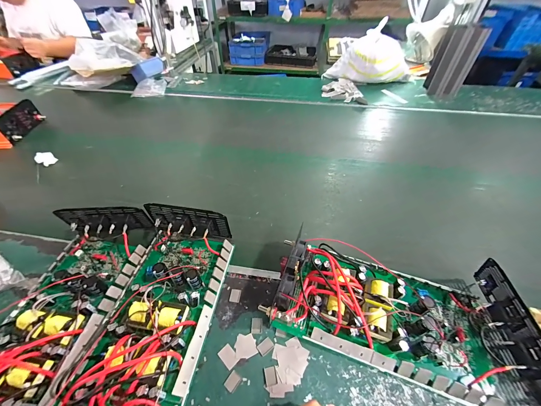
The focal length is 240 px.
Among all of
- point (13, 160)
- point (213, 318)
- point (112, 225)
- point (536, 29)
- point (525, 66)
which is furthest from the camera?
point (536, 29)

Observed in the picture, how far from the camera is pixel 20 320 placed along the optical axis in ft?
1.30

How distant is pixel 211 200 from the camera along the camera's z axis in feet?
3.58

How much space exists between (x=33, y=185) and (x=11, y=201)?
66 millimetres

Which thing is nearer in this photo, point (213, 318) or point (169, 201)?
point (213, 318)

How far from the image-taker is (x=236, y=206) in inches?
42.54

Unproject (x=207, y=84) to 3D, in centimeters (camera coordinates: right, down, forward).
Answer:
(-31.3, -59.3, 118.3)

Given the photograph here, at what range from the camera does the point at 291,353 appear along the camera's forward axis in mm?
386

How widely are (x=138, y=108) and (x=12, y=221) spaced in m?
0.63

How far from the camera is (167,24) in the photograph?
1400 mm

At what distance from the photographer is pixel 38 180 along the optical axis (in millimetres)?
729

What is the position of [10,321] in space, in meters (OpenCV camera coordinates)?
(-0.454, 0.207, 0.414)

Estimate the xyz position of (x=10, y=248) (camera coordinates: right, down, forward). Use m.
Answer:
(-0.591, 0.103, 0.540)

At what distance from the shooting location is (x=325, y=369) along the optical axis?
14.64 inches

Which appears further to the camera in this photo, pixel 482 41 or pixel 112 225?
pixel 482 41

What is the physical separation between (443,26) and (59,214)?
1.62 metres

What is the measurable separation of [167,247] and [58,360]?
237 mm

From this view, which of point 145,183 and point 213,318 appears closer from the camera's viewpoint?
point 213,318

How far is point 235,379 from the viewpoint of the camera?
1.203 ft

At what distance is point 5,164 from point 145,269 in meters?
0.74

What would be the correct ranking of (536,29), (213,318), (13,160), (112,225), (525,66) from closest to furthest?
(213,318), (112,225), (13,160), (525,66), (536,29)

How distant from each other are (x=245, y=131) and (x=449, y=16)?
1.09 meters

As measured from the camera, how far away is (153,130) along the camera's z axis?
1.05 m
